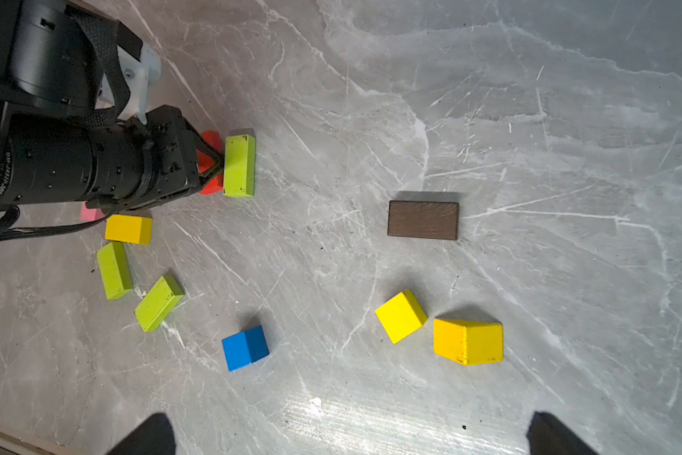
**Question:** What's the overall length of the yellow cube at pixel (466,341) (centimetres)?
**Answer:** Maybe 5.4cm.

**Question:** What's the depth of the brown bar at pixel (416,218) in this frame (centimetres)?
**Answer:** About 31.3cm from the camera.

